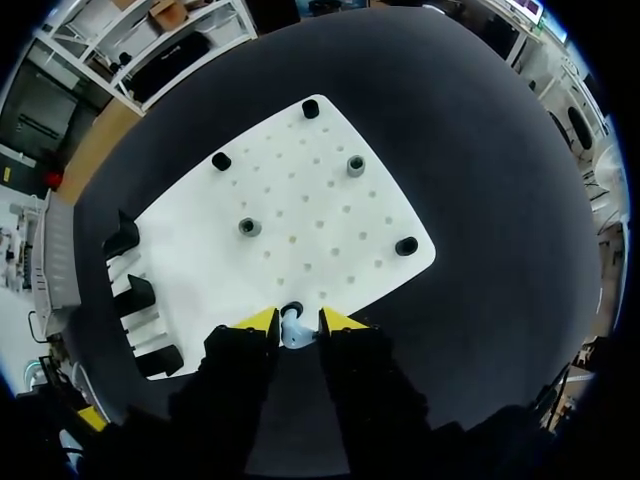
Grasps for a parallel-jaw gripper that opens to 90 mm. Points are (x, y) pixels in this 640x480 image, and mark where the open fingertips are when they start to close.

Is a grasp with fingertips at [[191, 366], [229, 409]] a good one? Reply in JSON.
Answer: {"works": false, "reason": "finger_hits_object"}

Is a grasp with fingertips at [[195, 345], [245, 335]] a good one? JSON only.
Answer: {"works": false, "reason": "misses"}

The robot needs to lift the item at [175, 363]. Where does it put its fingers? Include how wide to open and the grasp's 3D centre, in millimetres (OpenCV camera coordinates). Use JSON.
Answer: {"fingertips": [[167, 330], [197, 378]], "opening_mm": 46, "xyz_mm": [-101, 97, 128]}

